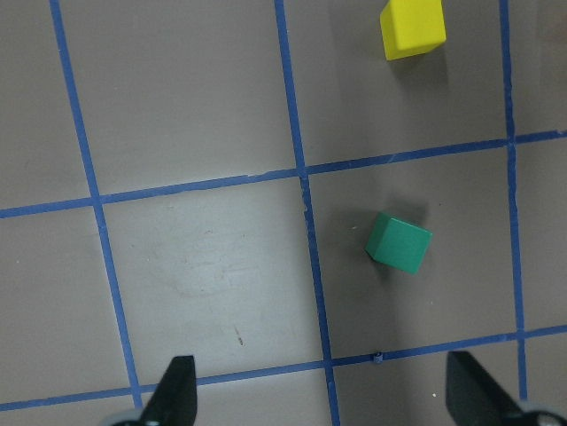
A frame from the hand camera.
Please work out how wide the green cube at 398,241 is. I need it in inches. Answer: 2.6 in
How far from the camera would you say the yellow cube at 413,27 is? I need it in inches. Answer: 16.0 in
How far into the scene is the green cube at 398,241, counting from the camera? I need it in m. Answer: 0.441 m
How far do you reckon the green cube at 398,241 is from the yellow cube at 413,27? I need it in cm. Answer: 21.6 cm
